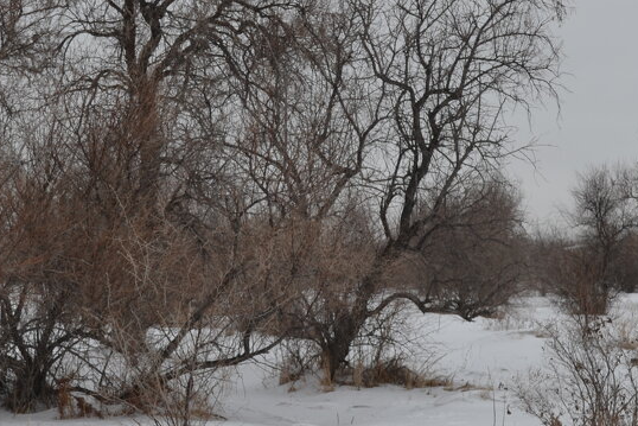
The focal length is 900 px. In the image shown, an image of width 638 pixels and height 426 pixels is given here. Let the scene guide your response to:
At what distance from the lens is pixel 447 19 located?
48.0ft

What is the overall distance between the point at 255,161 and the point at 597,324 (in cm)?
468

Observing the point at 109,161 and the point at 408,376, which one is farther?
the point at 408,376

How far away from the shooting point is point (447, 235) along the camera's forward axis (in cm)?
1496

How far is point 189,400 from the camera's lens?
22.0ft

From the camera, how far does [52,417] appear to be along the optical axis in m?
10.2

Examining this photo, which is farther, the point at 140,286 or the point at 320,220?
the point at 320,220

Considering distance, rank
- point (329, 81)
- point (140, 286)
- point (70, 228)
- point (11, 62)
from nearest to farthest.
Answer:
point (140, 286) < point (70, 228) < point (11, 62) < point (329, 81)

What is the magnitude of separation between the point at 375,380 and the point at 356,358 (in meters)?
0.45

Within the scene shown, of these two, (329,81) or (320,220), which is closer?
(320,220)

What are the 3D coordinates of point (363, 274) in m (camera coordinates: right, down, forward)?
(0.60, 0.83, 12.34)

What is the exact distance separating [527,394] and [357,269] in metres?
3.20

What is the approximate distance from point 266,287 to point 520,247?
29.4ft

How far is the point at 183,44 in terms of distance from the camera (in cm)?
1323

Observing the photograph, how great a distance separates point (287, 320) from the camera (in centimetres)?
1181

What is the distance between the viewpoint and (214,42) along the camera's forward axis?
1322 centimetres

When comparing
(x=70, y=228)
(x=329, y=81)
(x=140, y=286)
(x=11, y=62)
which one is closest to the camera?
(x=140, y=286)

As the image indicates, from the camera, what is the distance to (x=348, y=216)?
12351 millimetres

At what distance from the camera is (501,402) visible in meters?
12.1

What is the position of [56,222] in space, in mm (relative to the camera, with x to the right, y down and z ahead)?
(-2803, 97, 9560)

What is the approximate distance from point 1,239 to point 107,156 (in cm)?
156

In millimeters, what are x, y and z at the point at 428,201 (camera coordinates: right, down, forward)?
(1811, -207, 14915)

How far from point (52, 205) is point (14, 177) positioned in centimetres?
52
